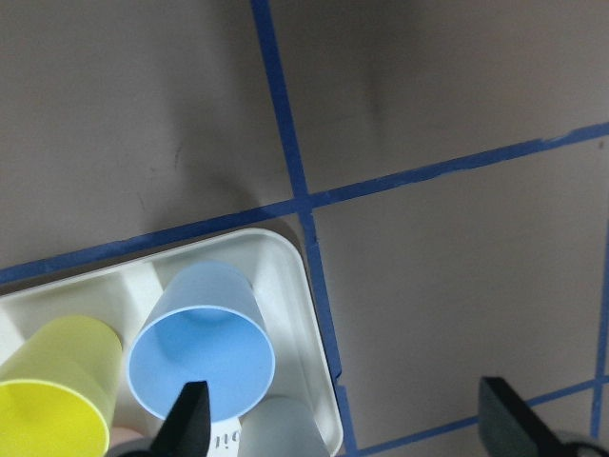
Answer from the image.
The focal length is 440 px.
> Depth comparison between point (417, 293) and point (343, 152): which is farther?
Point (417, 293).
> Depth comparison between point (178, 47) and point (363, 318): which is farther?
Point (363, 318).
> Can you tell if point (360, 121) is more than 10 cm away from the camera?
Yes.
